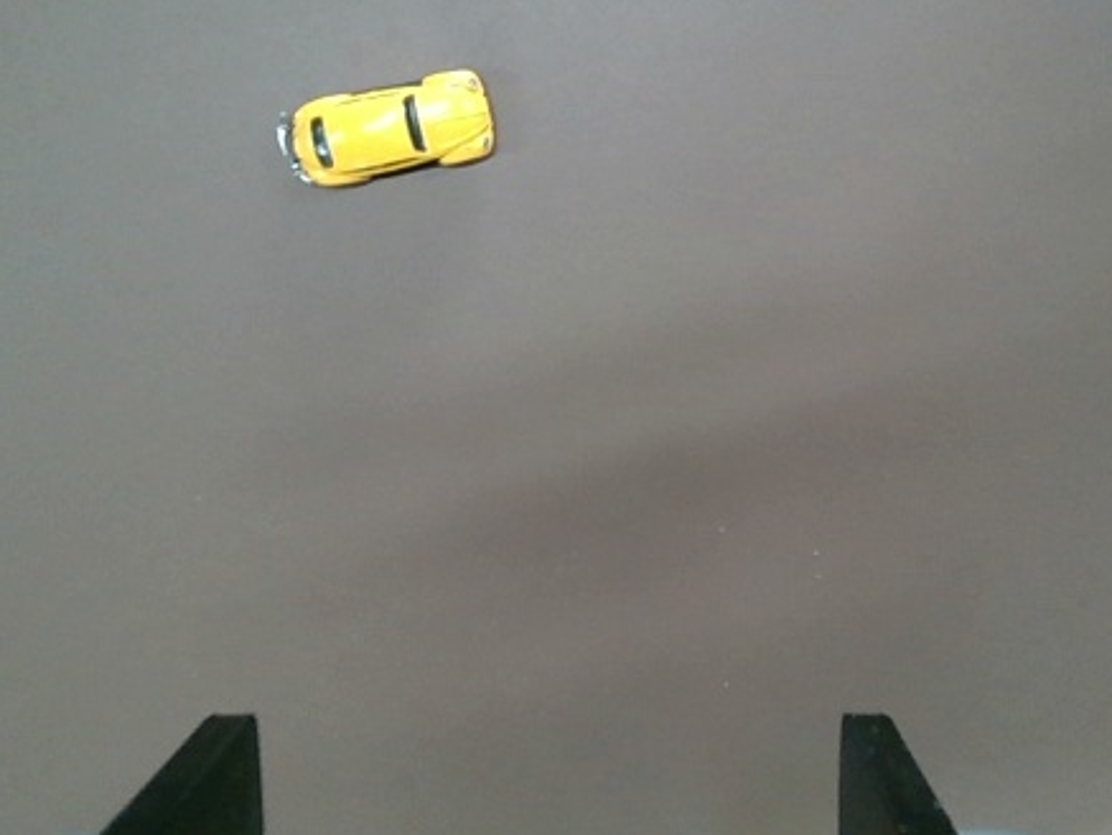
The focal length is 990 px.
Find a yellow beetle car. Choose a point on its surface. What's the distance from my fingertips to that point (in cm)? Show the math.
Where the fingertips would meet: pixel (554, 735), depth ≈ 16.4 cm
Yellow beetle car: pixel (349, 136), depth ≈ 51.5 cm
Forward = object depth - fingertip depth = 51.5 - 16.4 = 35.1 cm
Right of the fingertips ≈ -12.9 cm
Down from the fingertips ≈ -18.0 cm
Total distance = √(forward² + right² + down²) = √(35.1² + (-12.9)² + (-18.0)²) = 41.5 cm
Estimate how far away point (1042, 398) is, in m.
0.600
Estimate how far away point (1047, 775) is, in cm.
66.1
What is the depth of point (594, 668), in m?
0.626
